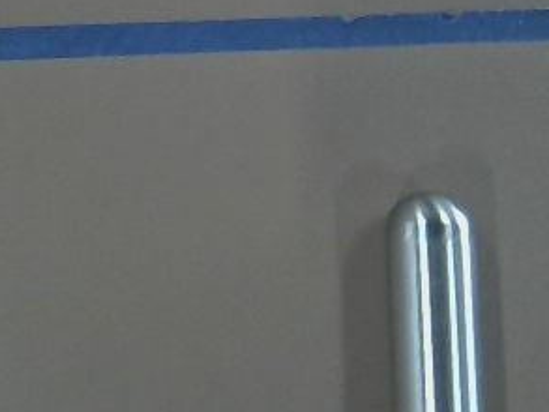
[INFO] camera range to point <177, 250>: 10.1 inches
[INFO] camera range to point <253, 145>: 10.2 inches
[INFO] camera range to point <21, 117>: 9.7 inches
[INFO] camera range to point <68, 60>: 9.8 inches
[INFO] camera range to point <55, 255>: 9.8 inches
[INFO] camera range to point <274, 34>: 10.2 inches
